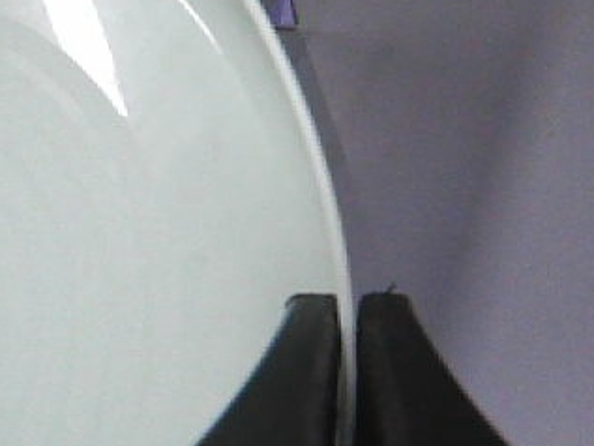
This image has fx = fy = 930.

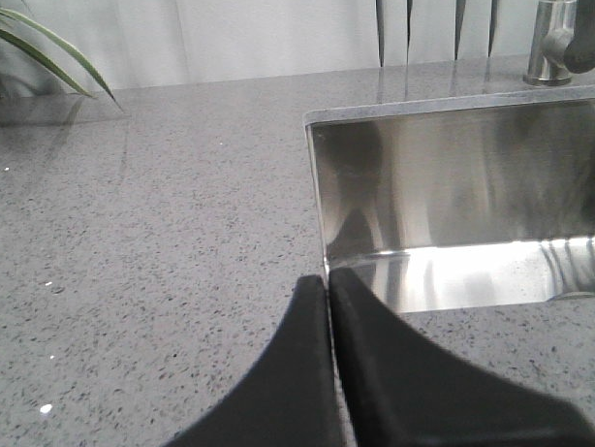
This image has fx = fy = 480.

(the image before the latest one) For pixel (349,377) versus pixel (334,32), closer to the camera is pixel (349,377).
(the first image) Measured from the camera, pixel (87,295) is 156 millimeters away.
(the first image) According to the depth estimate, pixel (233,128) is 149 millimeters from the camera.
